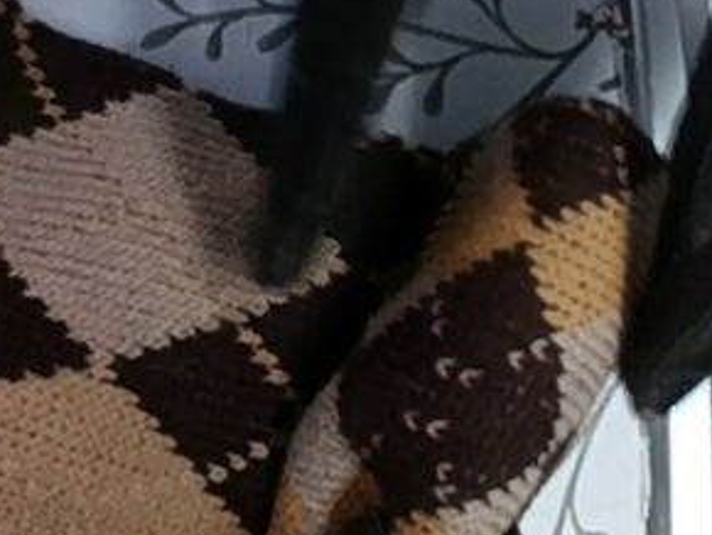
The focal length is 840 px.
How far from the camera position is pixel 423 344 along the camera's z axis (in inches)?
3.41

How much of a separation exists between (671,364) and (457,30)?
0.064 m

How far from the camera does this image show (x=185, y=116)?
4.07 inches

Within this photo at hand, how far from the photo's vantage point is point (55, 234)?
95 millimetres

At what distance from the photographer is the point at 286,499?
96 mm

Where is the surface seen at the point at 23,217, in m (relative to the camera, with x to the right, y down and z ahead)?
(-0.040, -0.005, 0.095)

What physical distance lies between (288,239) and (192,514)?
0.113 ft

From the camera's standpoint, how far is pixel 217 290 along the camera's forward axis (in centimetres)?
10.0

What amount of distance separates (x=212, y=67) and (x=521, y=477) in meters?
0.070

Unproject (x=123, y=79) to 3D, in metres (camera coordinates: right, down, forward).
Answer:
(-0.030, -0.023, 0.103)

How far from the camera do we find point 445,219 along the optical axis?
96mm

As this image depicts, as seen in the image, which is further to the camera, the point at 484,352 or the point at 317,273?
the point at 317,273

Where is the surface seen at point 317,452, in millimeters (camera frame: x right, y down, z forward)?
(-4, 21, 92)

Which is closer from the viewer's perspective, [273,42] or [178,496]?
[178,496]

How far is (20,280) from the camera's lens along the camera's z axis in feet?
0.303

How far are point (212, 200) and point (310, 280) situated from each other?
16mm

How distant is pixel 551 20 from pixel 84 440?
0.316ft

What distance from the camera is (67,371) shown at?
91mm

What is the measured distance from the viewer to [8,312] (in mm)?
91

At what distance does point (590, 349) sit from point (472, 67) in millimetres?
57
